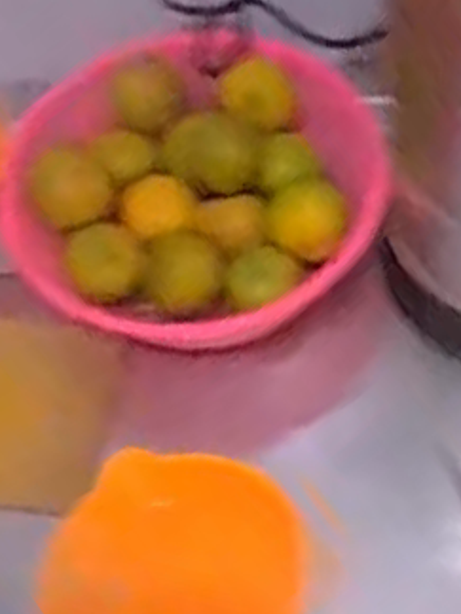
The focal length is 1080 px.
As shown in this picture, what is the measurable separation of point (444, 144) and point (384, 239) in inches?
3.06

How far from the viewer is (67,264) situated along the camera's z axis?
0.84 m

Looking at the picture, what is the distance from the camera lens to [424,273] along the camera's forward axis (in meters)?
0.77

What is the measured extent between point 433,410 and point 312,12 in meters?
0.35

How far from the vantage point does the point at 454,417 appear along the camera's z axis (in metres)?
0.80

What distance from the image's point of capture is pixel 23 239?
831 mm

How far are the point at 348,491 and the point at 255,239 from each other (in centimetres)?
20.6

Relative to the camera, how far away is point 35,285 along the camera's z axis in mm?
855

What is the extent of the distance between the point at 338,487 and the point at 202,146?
0.28 meters

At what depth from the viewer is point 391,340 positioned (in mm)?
790

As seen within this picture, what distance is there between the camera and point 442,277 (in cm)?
76.6

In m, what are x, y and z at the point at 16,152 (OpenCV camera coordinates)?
(-0.149, -0.106, 0.796)

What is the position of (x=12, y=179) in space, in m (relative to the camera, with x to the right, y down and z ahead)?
(-0.153, -0.089, 0.804)

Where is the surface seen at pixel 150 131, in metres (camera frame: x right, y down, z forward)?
(-0.058, -0.129, 0.838)

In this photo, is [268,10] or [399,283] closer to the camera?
[399,283]

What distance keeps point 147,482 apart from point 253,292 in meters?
0.27

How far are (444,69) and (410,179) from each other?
7.5cm

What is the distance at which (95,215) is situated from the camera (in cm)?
83.4

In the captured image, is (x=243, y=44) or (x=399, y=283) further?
(x=243, y=44)

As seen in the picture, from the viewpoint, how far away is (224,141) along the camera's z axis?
840 millimetres

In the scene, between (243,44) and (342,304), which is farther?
(243,44)
